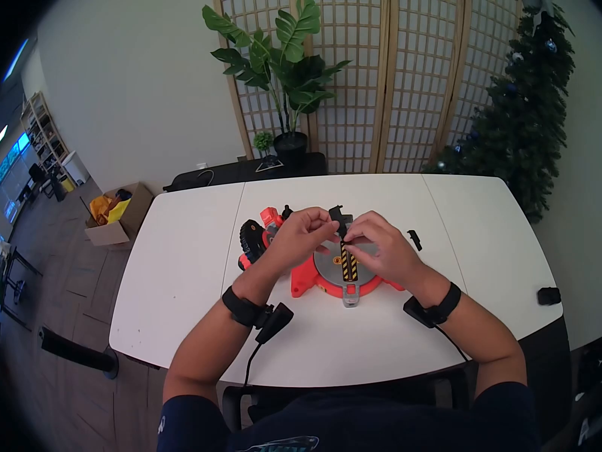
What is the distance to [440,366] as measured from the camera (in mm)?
351

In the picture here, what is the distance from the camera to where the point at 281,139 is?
1.150m

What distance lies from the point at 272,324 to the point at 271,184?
1.746 ft

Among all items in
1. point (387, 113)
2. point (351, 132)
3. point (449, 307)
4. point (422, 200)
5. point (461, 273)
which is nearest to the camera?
point (449, 307)

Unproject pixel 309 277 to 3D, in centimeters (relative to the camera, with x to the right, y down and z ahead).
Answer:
(1.8, 10.9, 48.5)

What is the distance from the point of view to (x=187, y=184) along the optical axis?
1257mm

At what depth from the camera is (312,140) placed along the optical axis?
128.4 cm

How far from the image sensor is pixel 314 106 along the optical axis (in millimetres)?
1045

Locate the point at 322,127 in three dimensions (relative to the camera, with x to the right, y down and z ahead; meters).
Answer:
(0.112, -0.553, 1.211)

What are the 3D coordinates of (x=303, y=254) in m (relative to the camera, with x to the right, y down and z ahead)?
(0.003, 0.040, 0.324)

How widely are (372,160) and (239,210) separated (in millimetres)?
976

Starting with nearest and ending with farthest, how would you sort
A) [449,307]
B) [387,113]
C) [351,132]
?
[449,307], [387,113], [351,132]

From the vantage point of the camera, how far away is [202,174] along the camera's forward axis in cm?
136.2

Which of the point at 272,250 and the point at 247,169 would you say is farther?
the point at 247,169

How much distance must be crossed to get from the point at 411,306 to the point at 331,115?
1.096 meters

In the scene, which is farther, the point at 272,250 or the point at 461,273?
the point at 461,273

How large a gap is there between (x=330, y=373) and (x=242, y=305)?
228 millimetres

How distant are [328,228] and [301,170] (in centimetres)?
95.5

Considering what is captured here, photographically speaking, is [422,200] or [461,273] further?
[422,200]

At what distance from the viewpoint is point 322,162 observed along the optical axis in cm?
127.2

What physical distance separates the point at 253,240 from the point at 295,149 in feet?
2.764

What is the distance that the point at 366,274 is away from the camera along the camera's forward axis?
1.533 ft

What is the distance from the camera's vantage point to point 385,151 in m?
1.288
